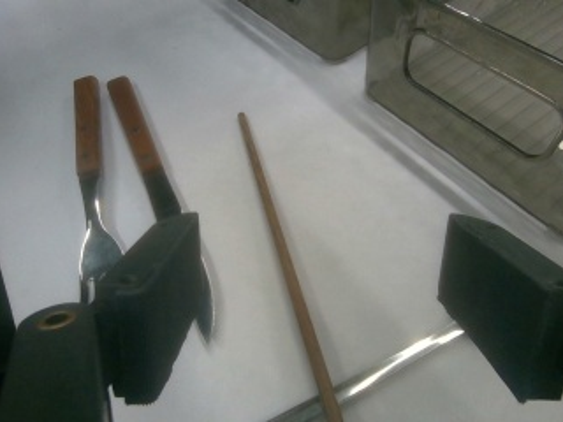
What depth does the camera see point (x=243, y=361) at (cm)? Around 16.7cm
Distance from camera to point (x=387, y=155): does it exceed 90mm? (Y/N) Y
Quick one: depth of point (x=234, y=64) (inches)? Around 11.1in
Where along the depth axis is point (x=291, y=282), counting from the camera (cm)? Around 18.2cm
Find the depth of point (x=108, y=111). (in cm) Around 26.7cm
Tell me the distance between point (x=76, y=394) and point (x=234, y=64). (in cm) Around 26.7cm
